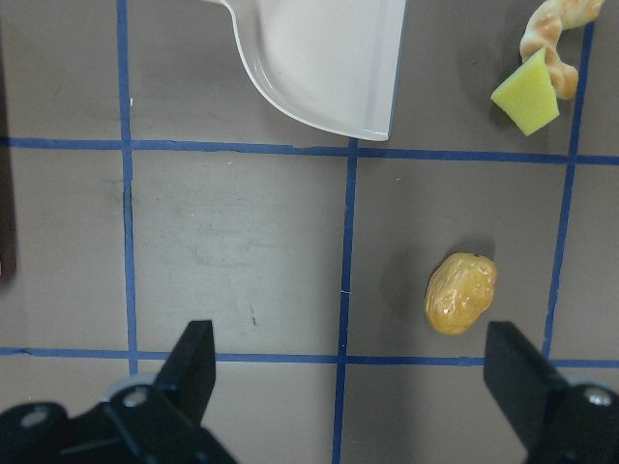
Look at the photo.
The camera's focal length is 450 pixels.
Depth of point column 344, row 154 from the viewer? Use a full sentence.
Looking through the camera, point column 344, row 154 is about 0.481 metres away.
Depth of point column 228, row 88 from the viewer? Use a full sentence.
Looking through the camera, point column 228, row 88 is about 0.470 metres away.
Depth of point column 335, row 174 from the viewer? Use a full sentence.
Looking through the camera, point column 335, row 174 is about 0.483 metres away.
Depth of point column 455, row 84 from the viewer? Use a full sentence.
Looking through the camera, point column 455, row 84 is about 0.481 metres away.
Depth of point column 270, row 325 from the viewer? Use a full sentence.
Looking through the camera, point column 270, row 325 is about 0.496 metres away.
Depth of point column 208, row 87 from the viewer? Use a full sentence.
Looking through the camera, point column 208, row 87 is about 0.469 metres away.
